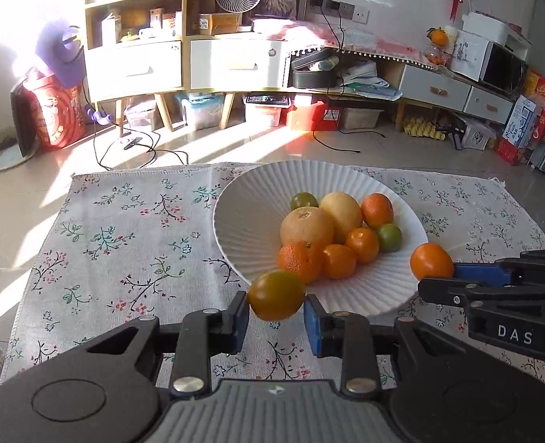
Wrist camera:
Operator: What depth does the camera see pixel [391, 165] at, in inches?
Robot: Maybe 43.7 in.
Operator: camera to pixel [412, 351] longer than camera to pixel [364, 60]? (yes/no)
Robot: No.
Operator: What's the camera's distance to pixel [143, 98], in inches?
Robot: The depth is 41.0 in.
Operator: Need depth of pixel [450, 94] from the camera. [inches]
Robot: The depth is 47.2 in.
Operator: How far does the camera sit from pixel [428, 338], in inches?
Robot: Somewhere near 3.1 in.
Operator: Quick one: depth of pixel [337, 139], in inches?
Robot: It's about 48.0 in away.
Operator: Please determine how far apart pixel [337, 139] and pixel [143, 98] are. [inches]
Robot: Somewhere around 33.0 in.
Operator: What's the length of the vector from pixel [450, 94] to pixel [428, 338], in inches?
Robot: It's about 61.9 in.
